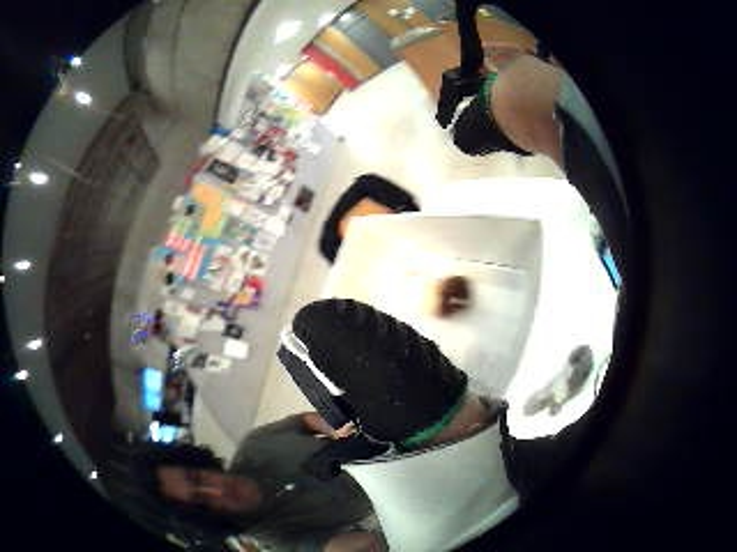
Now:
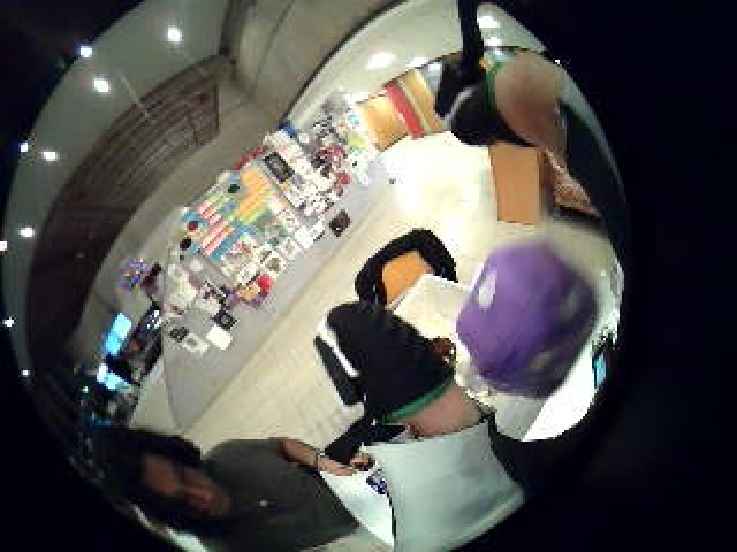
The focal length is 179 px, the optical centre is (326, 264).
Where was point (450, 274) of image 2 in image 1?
[410, 206]
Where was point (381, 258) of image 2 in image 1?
[335, 217]
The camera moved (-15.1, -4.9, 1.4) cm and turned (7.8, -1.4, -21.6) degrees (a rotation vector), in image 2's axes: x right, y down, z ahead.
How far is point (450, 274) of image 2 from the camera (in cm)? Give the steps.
Match in image 1: (410, 206)
Lens distortion: too large to triangulate
Estimated depth ~ 85.7 cm
